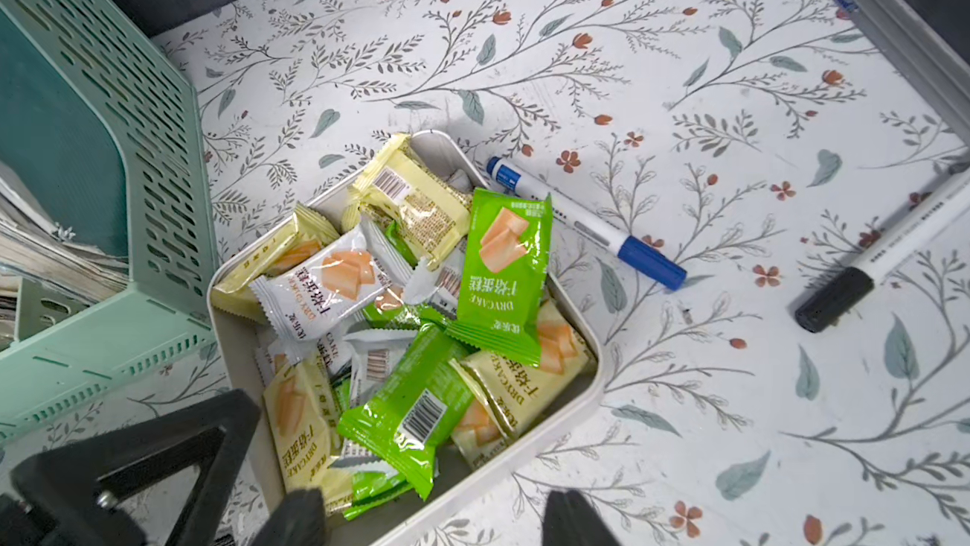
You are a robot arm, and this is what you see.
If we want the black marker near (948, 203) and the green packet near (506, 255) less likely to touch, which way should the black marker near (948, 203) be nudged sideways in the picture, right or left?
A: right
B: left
A
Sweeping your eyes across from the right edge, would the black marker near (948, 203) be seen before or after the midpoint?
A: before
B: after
A
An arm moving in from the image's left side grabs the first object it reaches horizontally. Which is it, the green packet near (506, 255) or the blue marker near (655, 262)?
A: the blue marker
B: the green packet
B
